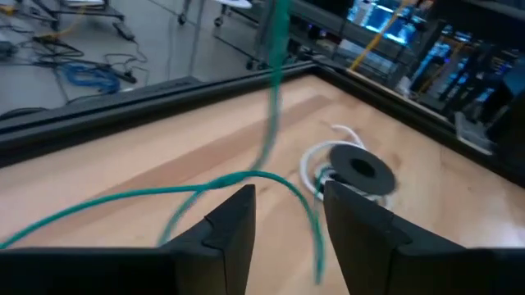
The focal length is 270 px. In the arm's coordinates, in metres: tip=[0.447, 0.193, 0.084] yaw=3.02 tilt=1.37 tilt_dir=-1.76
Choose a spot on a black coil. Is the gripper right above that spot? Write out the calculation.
Black coil: pixel (356, 167)
Going straight down, the gripper lands: below the picture
Error right in the picture ~ 0.096 m
Error up in the picture ~ 0.123 m
Picture right, in the arm's axes = (cos(yaw), sin(yaw)) = (cos(3.02), sin(3.02)) = (-0.993, 0.121)
Picture up, in the arm's axes = (-sin(yaw), cos(yaw)) = (-0.121, -0.993)
Move = error right * picture right + error up * picture up = 0.096 * (-0.993, 0.121) + 0.123 * (-0.121, -0.993) = (-0.110, -0.111) m
Goal = tip + move = (0.447, 0.193) + (-0.110, -0.111) = (0.337, 0.082) m
Distance to move = sqrt((-0.110)**2 + (-0.111)**2) = 0.156 m
Lined up (within 0.02 m)? 0.156 >= 0.02, so no
